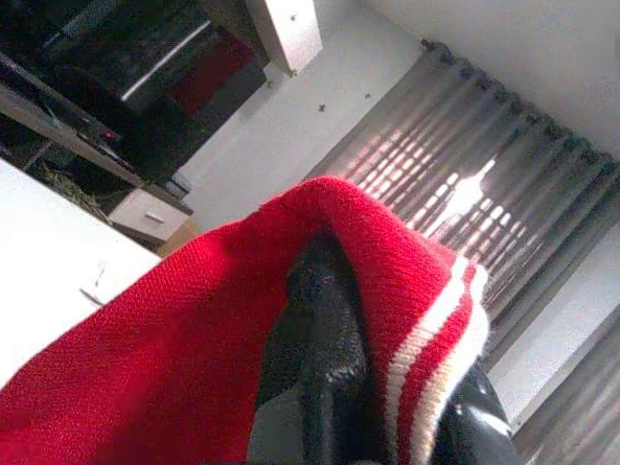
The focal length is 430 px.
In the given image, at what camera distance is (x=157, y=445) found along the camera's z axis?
9.8cm

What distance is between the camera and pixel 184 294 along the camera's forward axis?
97 millimetres

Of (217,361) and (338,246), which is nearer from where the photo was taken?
(338,246)

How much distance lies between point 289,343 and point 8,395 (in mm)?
82

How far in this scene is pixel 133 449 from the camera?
9.7 centimetres

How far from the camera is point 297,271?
0.072m

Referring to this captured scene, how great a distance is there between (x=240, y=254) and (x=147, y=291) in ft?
0.074

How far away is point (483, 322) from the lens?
0.062m

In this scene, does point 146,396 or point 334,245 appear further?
point 146,396

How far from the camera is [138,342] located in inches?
3.85

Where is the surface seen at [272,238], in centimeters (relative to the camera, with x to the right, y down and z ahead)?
(-0.9, 0.2, 9.7)

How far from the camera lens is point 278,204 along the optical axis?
9.3 centimetres

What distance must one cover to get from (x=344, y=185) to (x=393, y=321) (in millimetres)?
31

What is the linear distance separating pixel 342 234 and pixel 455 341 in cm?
2.6

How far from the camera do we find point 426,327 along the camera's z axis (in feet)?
0.187

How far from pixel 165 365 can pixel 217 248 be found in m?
0.030

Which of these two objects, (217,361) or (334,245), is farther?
(217,361)

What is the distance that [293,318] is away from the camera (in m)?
0.065

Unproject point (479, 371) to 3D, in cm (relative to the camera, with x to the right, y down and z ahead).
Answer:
(2.5, 2.1, 6.3)

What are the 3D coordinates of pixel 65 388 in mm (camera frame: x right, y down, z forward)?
(-57, 36, 99)
